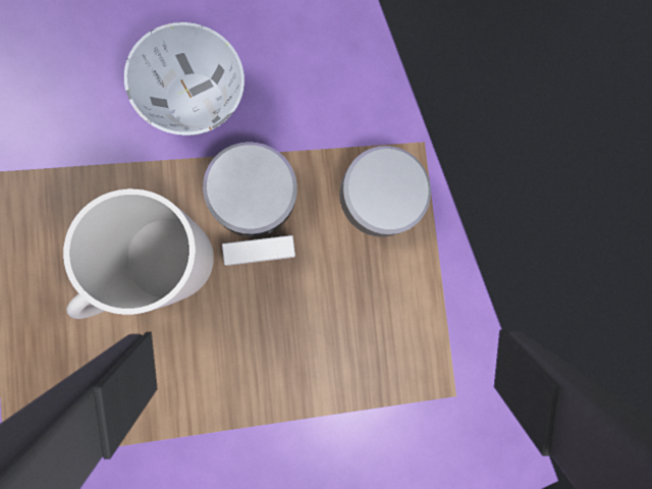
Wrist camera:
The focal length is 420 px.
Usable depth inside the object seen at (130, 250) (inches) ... 4.0
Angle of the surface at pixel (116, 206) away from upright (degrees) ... 1
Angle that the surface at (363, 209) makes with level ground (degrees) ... 1
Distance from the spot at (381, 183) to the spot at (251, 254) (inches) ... 5.4
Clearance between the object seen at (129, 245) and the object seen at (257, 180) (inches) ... 0.6
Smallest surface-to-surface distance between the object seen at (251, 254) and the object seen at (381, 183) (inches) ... 2.3
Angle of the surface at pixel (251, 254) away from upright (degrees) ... 90
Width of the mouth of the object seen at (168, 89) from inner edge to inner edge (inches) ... 3.8
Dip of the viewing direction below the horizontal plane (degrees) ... 82
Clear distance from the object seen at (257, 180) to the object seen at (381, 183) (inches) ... 1.7
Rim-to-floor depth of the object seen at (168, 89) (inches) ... 1.8
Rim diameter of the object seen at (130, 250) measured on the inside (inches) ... 3.1
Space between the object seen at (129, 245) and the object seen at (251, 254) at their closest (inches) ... 0.4
